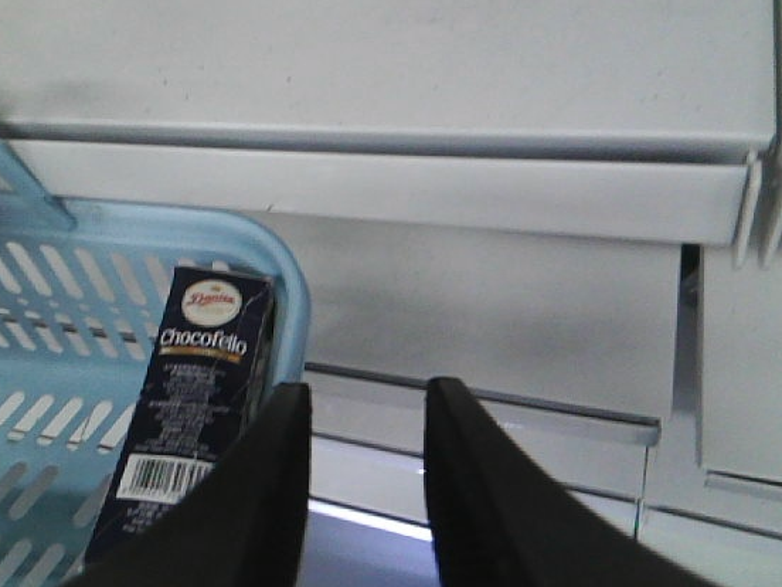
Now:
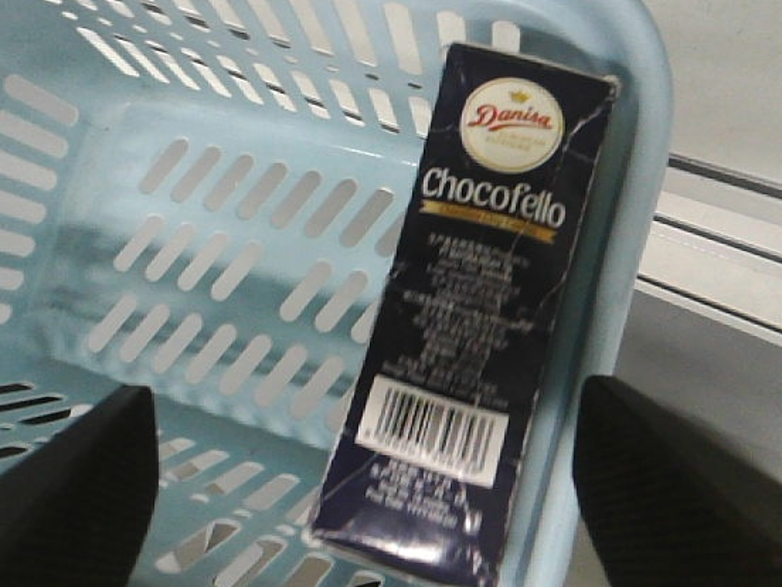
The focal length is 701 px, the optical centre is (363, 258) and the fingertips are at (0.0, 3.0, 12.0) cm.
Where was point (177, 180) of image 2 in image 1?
out of view
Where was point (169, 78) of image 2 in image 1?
out of view
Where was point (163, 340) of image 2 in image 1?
out of view
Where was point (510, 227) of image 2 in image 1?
[213, 355]
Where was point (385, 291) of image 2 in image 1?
[137, 405]
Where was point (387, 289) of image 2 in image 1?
[138, 403]
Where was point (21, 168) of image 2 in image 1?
out of view
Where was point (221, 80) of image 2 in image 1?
[28, 333]
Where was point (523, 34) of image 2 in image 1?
[229, 267]
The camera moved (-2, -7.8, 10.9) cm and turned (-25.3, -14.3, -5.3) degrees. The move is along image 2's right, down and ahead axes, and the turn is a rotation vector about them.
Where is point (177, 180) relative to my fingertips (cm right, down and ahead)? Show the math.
In image 1: out of view, so can't triangulate
Depth ≈ 34.9 cm
Right of the camera = (x - centre x) × depth / focal length = (177 - 363) × 34.9 / 701 = -9.3 cm
Down from the camera = (y - centre y) × depth / focal length = (180 - 258) × 34.9 / 701 = -3.9 cm
From the fingertips = (right, down, depth) - fingertips = (-9.3, -3.9, 34.9) - (0.0, 3.0, 12.0) = (-9.3, -6.9, 22.9) cm
Between the fingers? no
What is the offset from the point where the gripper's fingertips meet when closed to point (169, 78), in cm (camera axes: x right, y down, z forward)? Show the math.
In image 1: out of view, so can't triangulate
Depth ≈ 32.8 cm
Right of the camera = (x - centre x) × depth / focal length = (169 - 363) × 32.8 / 701 = -9.1 cm
Down from the camera = (y - centre y) × depth / focal length = (78 - 258) × 32.8 / 701 = -8.4 cm
From the fingertips = (right, down, depth) - fingertips = (-9.1, -8.4, 32.8) - (0.0, 3.0, 12.0) = (-9.1, -11.4, 20.8) cm
Between the fingers? no
